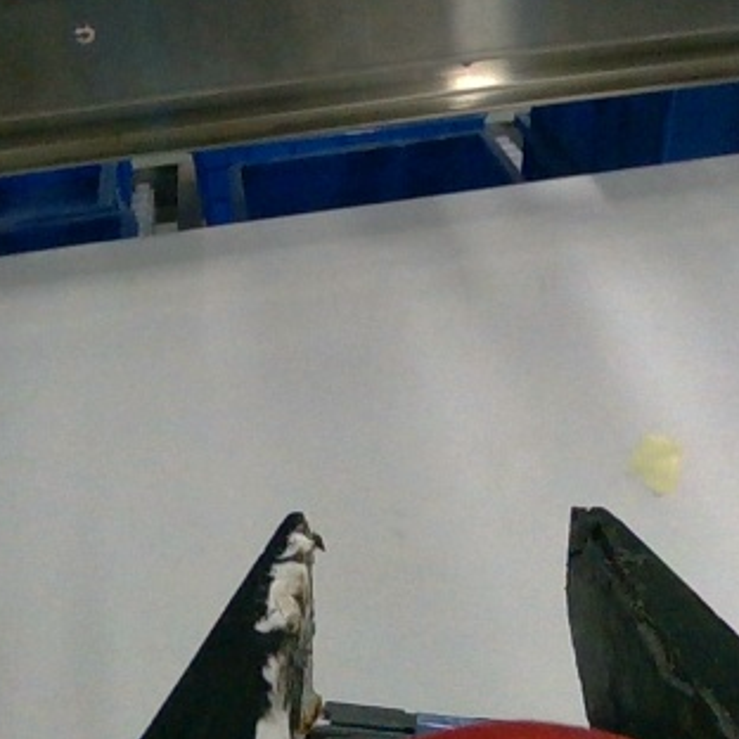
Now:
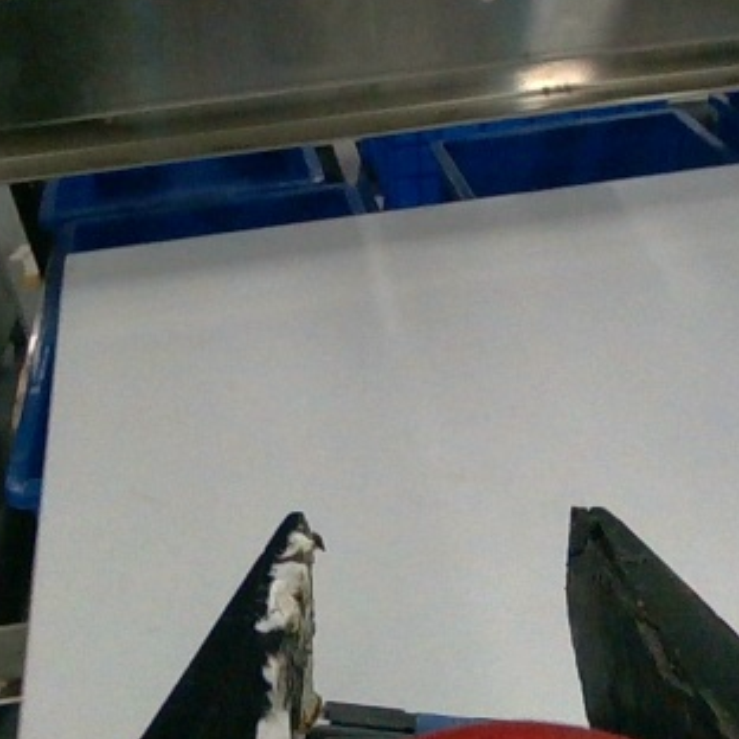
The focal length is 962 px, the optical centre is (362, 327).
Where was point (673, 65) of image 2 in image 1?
[195, 112]
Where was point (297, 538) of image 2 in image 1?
on the gripper
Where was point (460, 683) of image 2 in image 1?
out of view
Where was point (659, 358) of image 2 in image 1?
[149, 417]
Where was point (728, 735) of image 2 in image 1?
on the gripper
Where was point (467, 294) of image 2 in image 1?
out of view
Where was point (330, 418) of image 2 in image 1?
out of view
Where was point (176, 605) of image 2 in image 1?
out of view
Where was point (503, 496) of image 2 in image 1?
out of view
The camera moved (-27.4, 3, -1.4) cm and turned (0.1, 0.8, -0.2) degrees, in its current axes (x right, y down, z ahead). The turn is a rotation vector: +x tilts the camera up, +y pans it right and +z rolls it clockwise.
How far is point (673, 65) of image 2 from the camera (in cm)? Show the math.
Match in image 1: (195, 112)
Lens distortion: small
Corrected for the turn = (195, 112) rotated by (-0.1, -0.8, 0.2) degrees = (182, 113)
Parallax in x = 182 - 673 = -491 px
Pixels from centre = 182 - 362 = -180 px
Depth = (focal length * move right - pixels from centre * move ahead) / parallax = (962 * (-27.4) - (-180) * (-1.4)) / (-491) = (-26358.8 - 252) / (-491) = -26610.8 / (-491) = 54.2 cm
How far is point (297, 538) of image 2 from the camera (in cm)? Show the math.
Match in image 1: it moves with the camera, so can't triangulate
Depth by eye ≈ 9.5 cm
